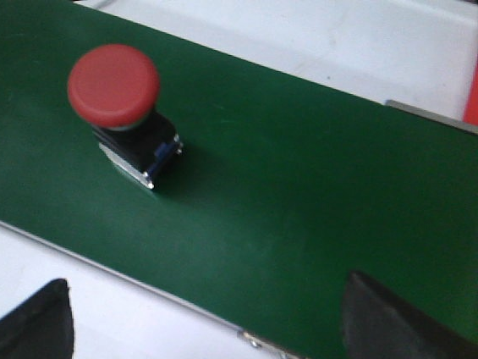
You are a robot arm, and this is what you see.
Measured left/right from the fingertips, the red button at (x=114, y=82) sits 1.6 inches to the left.
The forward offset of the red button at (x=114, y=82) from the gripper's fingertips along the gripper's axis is 2.9 inches.
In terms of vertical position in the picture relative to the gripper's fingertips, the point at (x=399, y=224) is further up.
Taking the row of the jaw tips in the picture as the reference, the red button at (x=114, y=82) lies above it.
